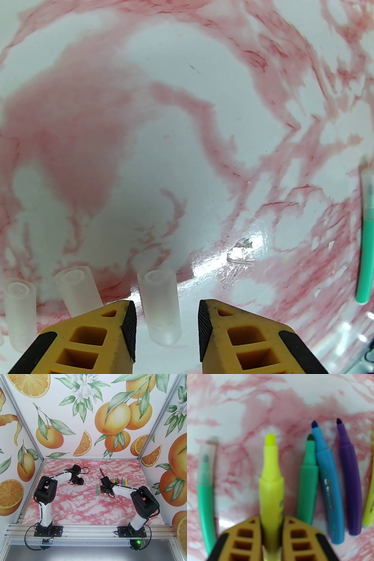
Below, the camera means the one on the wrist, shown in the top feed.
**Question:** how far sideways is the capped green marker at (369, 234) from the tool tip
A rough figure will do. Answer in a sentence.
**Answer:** Centering the tool tip on the capped green marker at (369, 234) calls for a sideways translation of 16 cm right.

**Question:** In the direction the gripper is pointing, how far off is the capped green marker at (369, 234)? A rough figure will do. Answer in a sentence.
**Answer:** The capped green marker at (369, 234) lies ahead of the gripper tips, along the gripper axis, by 3 cm.

